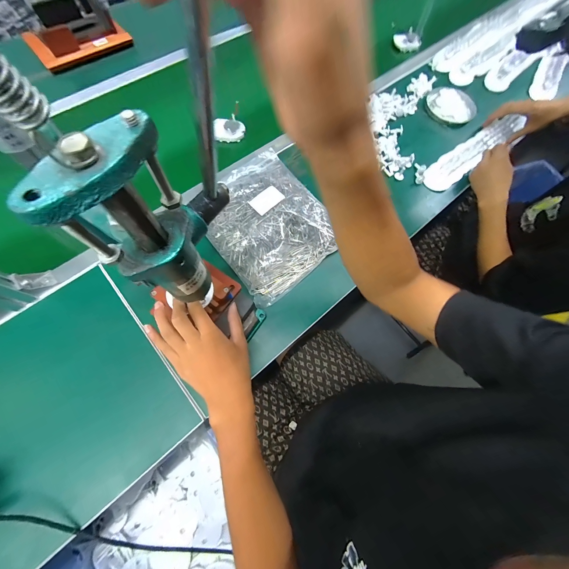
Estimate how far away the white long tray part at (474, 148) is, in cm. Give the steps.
Endpoints: (427, 188), (519, 114)
Actual span ≈ 29.0 cm
Span in the image = √((519 − 427)² + (188 − 114)²) = 118 px
Focal length ≈ 250 px
Depth = focal length × actual span ÷ span in the image = 250 × 29.0 ÷ 118 = 61.4 cm
